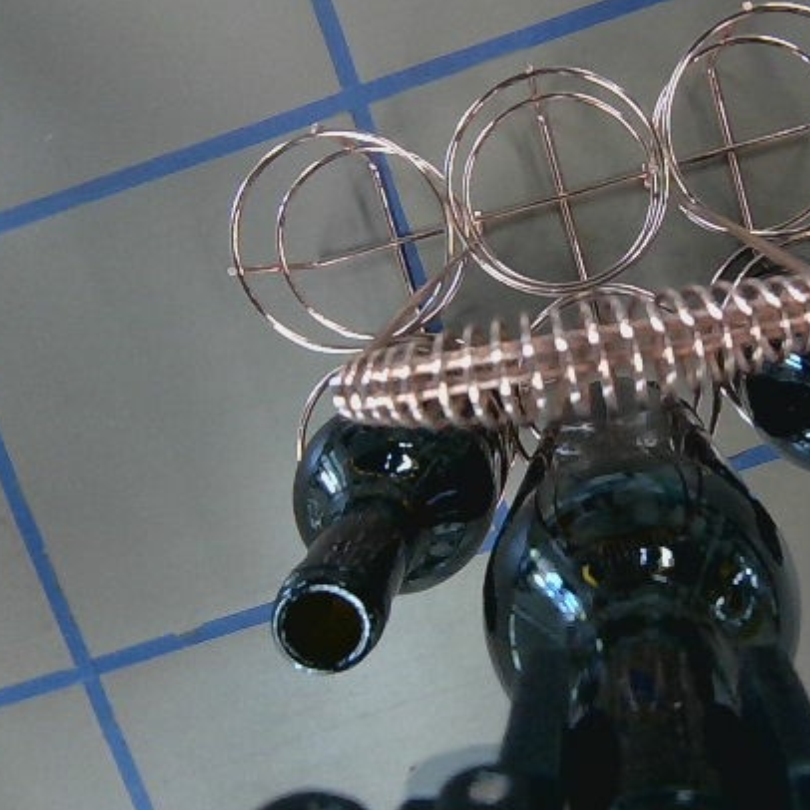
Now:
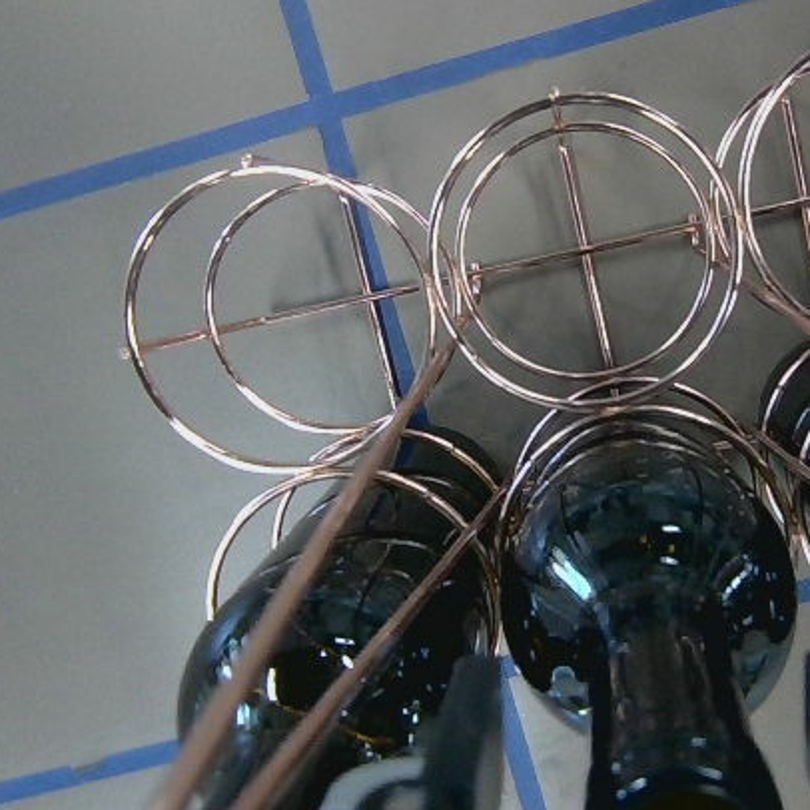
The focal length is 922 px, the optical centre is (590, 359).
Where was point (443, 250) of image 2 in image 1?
[455, 195]
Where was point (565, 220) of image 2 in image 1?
[546, 174]
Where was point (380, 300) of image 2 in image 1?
[404, 243]
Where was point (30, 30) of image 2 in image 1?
[123, 48]
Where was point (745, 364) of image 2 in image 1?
[692, 279]
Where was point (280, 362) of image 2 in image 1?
[329, 297]
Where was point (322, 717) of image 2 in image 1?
on the gripper
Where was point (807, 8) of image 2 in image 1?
[723, 0]
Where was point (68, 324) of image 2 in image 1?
[161, 276]
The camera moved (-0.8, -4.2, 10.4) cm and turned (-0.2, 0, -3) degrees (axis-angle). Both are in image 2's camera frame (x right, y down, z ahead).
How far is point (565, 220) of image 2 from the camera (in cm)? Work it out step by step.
In image 1: (546, 174)
Lens distortion: small
With the camera's turn undone = (546, 174) rotated by (0.2, 0, 3) degrees = (556, 169)
Shift in y = 169 - 220 = -51 px
Pixels from centre = 169 - 359 = -190 px
Depth = (focal length * move down - pixels from centre * move ahead) / shift = (922 * (-4.2) - (-190) * 10.4) / (-51) = (-3872.4 - (-1976)) / (-51) = -1896.4 / (-51) = 37.2 cm
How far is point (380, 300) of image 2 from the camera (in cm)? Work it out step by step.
In image 1: (404, 243)
Lens distortion: small
With the camera's turn undone = (404, 243) rotated by (0.2, 0, 3) degrees = (410, 230)
Shift in y = 230 - 300 = -70 px
Pixels from centre = 230 - 359 = -129 px
Depth = (focal length * move down - pixels from centre * move ahead) / shift = (922 * (-4.2) - (-129) * 10.4) / (-70) = (-3872.4 - (-1341.6)) / (-70) = -2530.8 / (-70) = 36.2 cm
